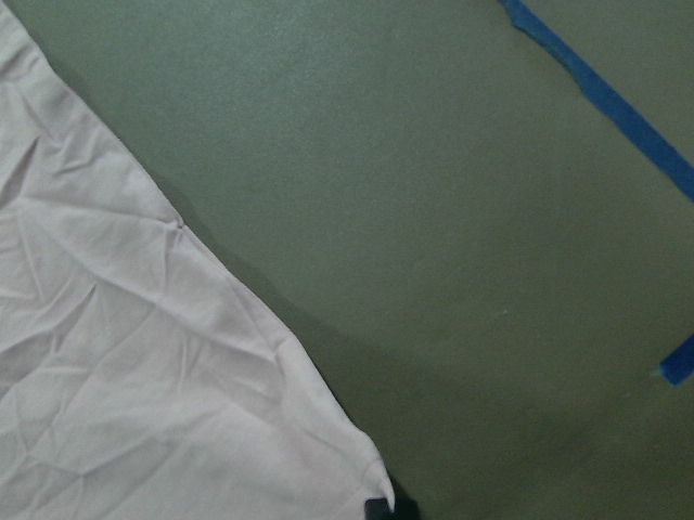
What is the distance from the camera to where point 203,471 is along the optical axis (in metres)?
0.201

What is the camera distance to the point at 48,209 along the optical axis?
22.6 cm

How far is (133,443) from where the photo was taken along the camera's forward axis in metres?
0.206

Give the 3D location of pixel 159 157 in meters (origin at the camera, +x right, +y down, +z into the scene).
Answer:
(-0.084, -0.045, 0.223)

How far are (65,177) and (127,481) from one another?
136mm

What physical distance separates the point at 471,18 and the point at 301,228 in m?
0.115

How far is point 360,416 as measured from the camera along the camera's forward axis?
0.199 meters

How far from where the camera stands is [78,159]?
22.8 centimetres

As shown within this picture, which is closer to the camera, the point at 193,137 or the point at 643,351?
the point at 643,351

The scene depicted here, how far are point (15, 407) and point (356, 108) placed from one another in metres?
0.193

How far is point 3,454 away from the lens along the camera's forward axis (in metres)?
0.211

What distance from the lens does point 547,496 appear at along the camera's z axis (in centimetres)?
18.8

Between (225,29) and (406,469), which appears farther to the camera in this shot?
(225,29)

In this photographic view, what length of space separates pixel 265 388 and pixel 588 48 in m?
0.193

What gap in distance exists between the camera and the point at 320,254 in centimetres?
20.9

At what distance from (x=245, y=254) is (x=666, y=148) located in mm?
175

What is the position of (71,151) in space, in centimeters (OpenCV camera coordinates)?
(-12.7, -4.9, 22.9)

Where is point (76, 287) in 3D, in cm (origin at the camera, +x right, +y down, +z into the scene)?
(-11.9, 1.3, 22.0)

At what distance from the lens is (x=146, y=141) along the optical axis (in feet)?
0.737

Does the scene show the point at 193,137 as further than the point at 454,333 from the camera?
Yes

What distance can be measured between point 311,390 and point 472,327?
0.068m
